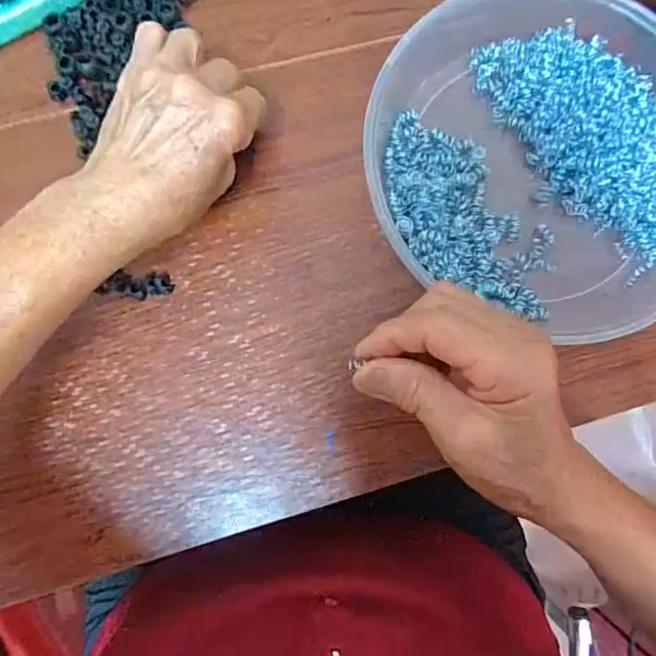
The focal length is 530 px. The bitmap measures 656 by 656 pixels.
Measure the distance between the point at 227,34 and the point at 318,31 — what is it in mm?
62

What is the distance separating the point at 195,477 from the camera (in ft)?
1.08

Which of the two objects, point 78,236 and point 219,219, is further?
point 219,219

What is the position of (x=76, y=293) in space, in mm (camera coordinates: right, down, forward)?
(-115, -17, 252)

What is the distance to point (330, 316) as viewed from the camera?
0.34 m

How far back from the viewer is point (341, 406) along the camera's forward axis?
33.2 cm

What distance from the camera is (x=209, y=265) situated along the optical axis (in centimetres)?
34.4

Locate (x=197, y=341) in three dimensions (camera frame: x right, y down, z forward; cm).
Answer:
(-8.1, 0.8, 34.0)

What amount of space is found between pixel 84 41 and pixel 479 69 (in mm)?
263

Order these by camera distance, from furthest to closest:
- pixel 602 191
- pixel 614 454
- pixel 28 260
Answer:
pixel 614 454, pixel 602 191, pixel 28 260

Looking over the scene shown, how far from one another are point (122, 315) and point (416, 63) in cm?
24.5

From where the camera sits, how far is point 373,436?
324mm

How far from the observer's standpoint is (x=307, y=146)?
0.35 meters

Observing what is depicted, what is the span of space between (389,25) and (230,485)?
1.074ft

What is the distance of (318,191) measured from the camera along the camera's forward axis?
35.4 centimetres

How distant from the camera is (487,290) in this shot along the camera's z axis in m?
0.32

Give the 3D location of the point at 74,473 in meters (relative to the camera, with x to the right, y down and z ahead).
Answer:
(-0.150, 0.086, 0.330)

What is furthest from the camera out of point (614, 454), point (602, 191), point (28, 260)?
point (614, 454)

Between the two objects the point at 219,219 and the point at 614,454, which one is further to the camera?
the point at 614,454

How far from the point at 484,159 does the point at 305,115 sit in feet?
0.41

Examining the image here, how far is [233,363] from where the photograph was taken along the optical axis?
0.34m

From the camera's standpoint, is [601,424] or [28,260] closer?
[28,260]

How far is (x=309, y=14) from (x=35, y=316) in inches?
10.78
